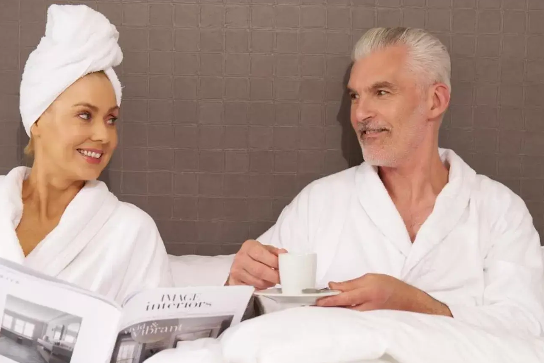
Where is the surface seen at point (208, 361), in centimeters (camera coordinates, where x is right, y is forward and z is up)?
(-10, 121, -29)

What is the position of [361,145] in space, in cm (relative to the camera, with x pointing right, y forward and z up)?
(25, 214, 10)

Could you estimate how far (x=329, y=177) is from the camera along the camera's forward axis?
2198 mm

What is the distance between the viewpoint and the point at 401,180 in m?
2.17

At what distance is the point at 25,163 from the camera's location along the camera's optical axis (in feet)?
7.33

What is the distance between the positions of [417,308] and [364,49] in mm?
753

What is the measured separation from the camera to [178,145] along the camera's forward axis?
2.28 meters

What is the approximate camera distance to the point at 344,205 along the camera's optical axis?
83.7 inches

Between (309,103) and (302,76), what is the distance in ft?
0.28

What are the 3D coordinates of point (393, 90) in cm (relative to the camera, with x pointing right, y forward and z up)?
(33, 212, 25)

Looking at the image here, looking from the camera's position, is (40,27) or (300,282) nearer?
(300,282)

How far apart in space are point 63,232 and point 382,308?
2.53ft

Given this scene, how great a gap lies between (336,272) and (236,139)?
0.52 metres

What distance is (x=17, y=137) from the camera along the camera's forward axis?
7.30ft

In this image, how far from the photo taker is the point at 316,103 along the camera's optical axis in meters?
2.31

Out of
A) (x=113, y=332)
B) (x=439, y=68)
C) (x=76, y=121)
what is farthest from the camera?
(x=439, y=68)

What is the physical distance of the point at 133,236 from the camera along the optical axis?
6.09 ft

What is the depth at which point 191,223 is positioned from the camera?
7.52 ft

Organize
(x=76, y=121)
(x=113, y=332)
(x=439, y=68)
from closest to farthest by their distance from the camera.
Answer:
(x=113, y=332)
(x=76, y=121)
(x=439, y=68)

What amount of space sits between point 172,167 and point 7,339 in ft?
3.08

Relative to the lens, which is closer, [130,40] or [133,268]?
[133,268]

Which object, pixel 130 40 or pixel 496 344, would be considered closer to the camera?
pixel 496 344

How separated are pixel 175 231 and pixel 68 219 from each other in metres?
0.54
